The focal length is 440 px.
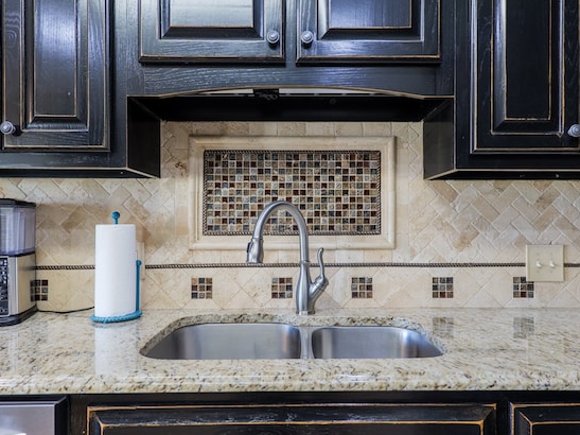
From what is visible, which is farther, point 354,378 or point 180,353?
point 180,353

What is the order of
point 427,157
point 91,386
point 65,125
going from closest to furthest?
point 91,386, point 65,125, point 427,157

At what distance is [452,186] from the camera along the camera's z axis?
144 cm

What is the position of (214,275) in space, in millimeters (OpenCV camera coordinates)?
(-244, 188, 1431)

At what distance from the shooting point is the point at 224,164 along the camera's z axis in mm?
1428

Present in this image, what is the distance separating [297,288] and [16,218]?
0.84 meters

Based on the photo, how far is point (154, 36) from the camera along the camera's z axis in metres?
1.11

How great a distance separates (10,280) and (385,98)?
3.93 ft

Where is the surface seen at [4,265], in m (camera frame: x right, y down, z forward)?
(-0.79, 0.13, 1.23)

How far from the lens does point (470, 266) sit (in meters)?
1.43

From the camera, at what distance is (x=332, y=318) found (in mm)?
1328

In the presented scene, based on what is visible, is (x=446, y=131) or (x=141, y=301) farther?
(x=141, y=301)

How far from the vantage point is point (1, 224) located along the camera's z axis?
1.23 metres

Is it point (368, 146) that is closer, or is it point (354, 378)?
point (354, 378)

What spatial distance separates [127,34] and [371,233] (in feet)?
2.98

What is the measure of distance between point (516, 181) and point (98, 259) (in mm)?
1324

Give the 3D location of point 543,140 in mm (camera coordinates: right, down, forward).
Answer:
(638, -193, 1095)

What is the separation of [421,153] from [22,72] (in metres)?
1.16

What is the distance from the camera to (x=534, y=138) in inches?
43.1

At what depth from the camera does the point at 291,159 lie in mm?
1433

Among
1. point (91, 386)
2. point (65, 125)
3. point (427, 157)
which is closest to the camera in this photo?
point (91, 386)

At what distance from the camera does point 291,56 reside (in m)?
1.12

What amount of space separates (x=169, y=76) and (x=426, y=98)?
66cm
